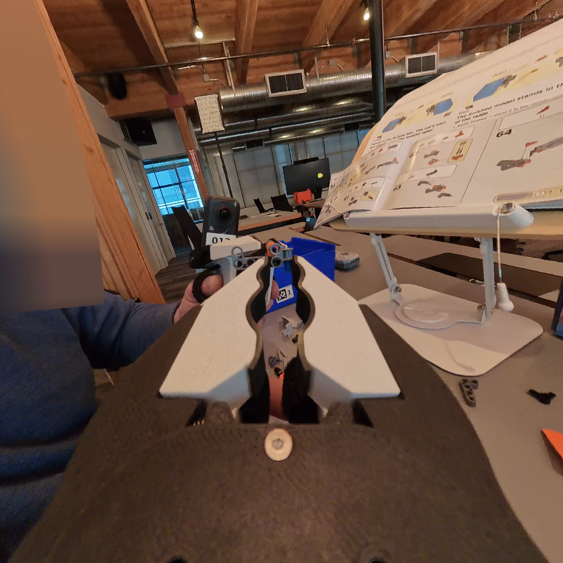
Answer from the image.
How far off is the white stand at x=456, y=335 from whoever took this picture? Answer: 325 millimetres
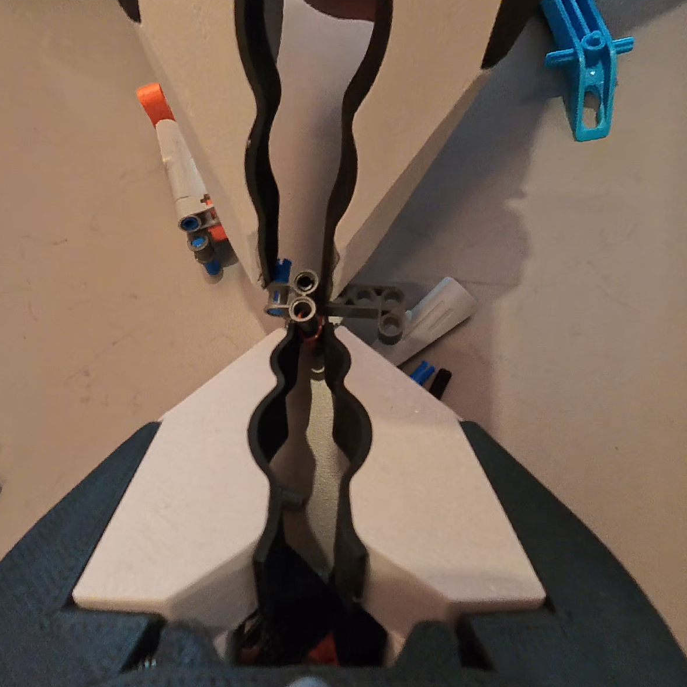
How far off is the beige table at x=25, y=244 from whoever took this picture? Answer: 177 millimetres
